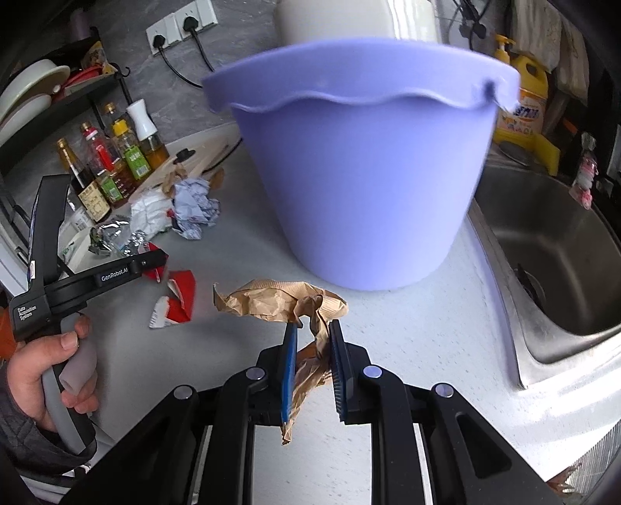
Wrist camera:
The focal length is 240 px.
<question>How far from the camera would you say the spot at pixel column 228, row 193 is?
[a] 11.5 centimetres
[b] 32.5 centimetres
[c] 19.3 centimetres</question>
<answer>[b] 32.5 centimetres</answer>
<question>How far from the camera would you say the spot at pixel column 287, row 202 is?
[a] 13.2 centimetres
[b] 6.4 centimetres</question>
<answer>[a] 13.2 centimetres</answer>
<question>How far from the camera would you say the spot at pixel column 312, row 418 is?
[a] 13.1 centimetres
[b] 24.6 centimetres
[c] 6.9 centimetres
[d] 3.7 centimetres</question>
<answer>[a] 13.1 centimetres</answer>
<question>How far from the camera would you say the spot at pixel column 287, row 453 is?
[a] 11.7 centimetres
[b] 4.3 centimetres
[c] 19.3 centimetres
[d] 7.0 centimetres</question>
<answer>[a] 11.7 centimetres</answer>
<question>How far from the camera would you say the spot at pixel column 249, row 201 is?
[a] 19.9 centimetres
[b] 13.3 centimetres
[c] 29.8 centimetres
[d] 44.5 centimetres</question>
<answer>[c] 29.8 centimetres</answer>
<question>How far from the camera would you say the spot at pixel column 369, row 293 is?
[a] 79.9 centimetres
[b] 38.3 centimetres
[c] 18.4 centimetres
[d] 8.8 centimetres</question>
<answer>[c] 18.4 centimetres</answer>
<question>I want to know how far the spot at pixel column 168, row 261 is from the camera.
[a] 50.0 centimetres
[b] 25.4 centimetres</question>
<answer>[b] 25.4 centimetres</answer>
